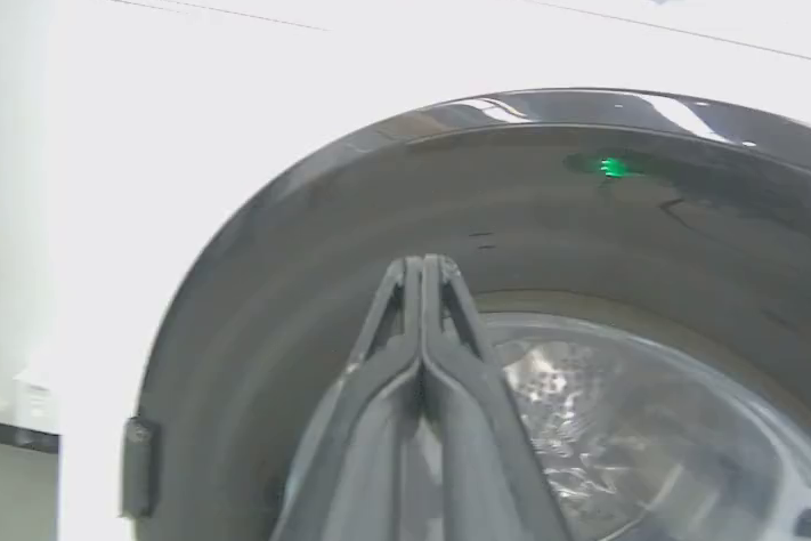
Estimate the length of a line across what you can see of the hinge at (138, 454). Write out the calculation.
True span ≈ 6.0 cm
Edges: (136, 518), (140, 419)
Span in pixels = √((140 - 136)² + (518 - 419)²) = 99 px
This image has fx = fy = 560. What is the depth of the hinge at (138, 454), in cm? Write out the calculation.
Depth = focal length × true span / span in pixels = 560 × 6.0 / 99 = 33.9 cm
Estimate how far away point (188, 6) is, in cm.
29.0
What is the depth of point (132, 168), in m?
0.314
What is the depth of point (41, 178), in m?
0.895
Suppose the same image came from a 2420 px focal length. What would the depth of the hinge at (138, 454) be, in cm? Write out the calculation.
Depth = focal length × true span / span in pixels = 2420 × 6.0 / 99 = 146.7 cm
